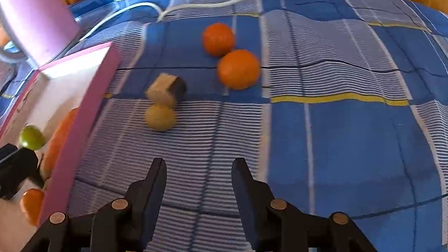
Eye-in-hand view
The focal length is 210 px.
Q1. Which border of the frame, left or right, lies nearest the pink-rimmed tray located at [88, 107]?
A1. left

Q2. In a 1x2 grid whose cells are indexed by decreasing x, which cell contains the pink-rimmed tray located at [88, 107], column 1 or column 0?
A2. column 1

